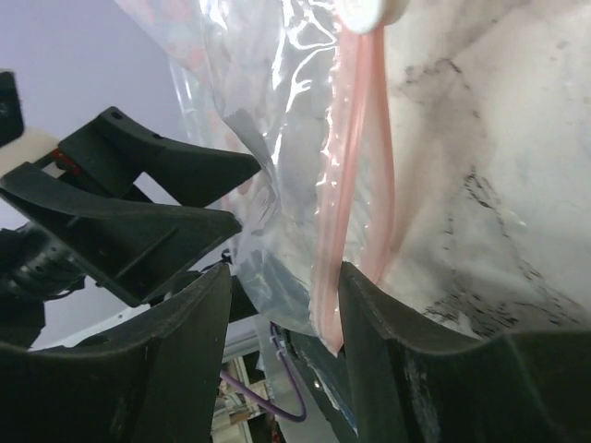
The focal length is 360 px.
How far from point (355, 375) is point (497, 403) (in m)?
0.069

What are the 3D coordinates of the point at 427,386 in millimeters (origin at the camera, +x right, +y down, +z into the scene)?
(18, 23, 50)

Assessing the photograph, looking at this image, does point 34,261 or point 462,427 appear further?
point 34,261

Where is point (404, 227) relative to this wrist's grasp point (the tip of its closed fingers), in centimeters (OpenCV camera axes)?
(5.0, -1.8, 0.1)

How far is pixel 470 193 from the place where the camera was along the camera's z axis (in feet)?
0.361

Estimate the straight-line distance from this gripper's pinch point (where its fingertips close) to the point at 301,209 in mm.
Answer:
104

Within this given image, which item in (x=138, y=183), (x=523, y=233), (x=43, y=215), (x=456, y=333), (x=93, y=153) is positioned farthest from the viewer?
(x=138, y=183)

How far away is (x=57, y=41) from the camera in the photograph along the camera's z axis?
607mm

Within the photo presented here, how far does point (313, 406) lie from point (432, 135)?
15.83 inches

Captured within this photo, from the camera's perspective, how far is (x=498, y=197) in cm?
10.1

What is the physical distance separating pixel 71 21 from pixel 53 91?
12.2 centimetres

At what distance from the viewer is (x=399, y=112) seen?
133 mm

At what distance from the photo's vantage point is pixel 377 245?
6.56 inches

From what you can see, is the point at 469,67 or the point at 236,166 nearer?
the point at 469,67

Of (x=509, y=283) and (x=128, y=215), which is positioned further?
(x=128, y=215)

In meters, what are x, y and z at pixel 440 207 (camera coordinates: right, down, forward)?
(0.049, -0.006, 0.125)

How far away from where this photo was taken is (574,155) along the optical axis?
79 mm

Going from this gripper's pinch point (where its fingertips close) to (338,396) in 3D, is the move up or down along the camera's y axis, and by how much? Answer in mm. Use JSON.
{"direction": "down", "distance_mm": 129}

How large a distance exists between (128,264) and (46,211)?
5.2 cm

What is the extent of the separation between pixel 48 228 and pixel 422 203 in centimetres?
19.2

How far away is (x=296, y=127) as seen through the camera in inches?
8.67

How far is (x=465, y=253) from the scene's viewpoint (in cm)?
11.9

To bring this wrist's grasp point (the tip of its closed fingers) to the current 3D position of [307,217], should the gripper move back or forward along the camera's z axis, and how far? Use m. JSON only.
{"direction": "forward", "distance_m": 0.096}

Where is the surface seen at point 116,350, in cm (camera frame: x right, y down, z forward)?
(-3.3, 2.3, 6.6)

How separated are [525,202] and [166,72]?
706mm

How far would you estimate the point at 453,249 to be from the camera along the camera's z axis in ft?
0.408

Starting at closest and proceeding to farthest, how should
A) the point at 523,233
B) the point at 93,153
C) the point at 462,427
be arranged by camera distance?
the point at 462,427 < the point at 523,233 < the point at 93,153
